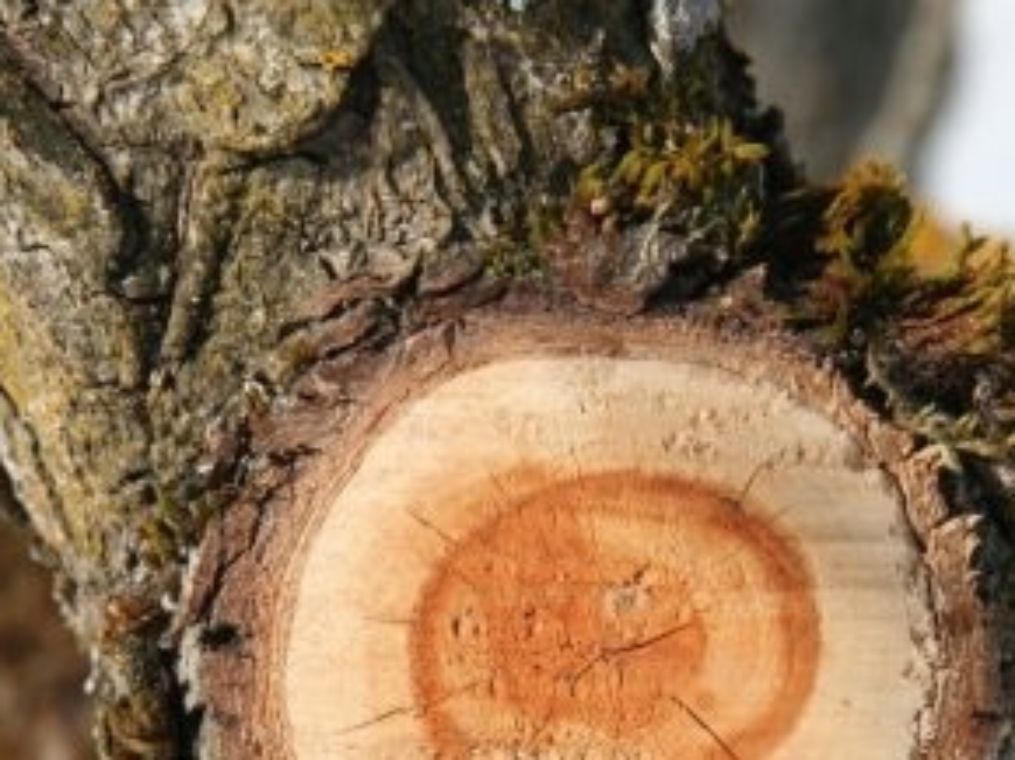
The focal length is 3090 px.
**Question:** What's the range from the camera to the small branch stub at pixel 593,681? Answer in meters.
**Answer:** It's 0.278 meters away.

